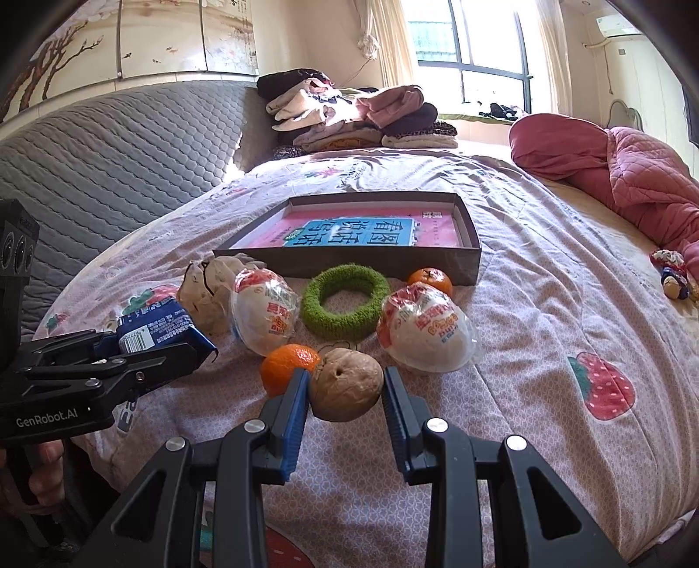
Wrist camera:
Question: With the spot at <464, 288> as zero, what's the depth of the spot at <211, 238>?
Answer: Approx. 19.2 cm.

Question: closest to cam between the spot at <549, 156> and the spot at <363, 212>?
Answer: The spot at <363, 212>.

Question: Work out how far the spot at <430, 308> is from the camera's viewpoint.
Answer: Approx. 14.4 cm.

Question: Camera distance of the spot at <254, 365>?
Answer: Approx. 19.1 cm.

